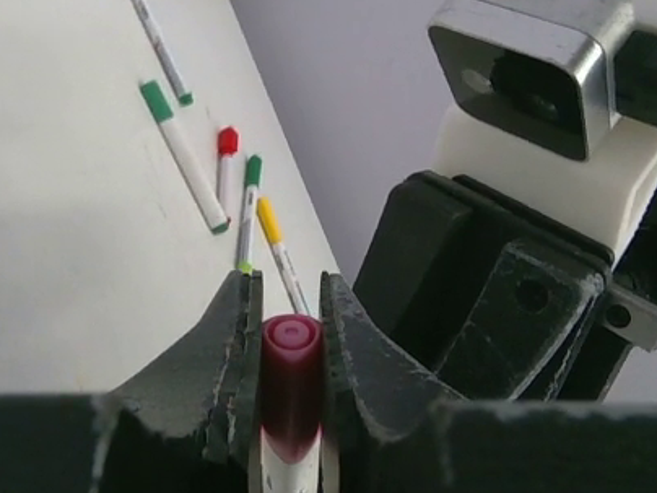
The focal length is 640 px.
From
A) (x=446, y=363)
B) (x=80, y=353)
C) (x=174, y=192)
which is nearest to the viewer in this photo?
(x=446, y=363)

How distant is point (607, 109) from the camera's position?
14.8cm

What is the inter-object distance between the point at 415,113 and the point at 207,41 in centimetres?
23.6

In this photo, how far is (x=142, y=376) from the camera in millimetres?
86

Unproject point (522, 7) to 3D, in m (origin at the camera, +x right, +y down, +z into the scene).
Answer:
(0.043, -0.053, 0.141)

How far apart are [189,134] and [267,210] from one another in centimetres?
9.9

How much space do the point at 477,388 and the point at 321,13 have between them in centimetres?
62.3

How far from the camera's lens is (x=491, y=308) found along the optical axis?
0.16 meters

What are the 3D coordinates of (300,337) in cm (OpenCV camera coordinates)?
(-0.5, 1.7, 11.8)

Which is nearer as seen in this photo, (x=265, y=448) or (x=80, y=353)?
(x=265, y=448)

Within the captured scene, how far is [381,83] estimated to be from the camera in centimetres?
69.6

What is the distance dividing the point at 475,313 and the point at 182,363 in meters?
0.09

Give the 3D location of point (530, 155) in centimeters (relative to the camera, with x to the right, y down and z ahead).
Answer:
(5.4, -2.5, 17.4)

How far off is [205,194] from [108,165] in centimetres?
9.6

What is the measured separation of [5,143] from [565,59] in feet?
0.91

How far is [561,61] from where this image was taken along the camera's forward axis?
0.13m

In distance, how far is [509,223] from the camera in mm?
168

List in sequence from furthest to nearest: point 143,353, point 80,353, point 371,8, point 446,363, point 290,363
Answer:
1. point 371,8
2. point 143,353
3. point 80,353
4. point 446,363
5. point 290,363

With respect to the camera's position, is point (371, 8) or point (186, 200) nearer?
point (186, 200)

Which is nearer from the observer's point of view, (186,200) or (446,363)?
(446,363)

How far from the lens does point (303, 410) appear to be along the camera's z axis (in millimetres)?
121

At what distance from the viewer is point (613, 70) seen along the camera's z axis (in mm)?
140

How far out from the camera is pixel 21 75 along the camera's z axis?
1.109 feet
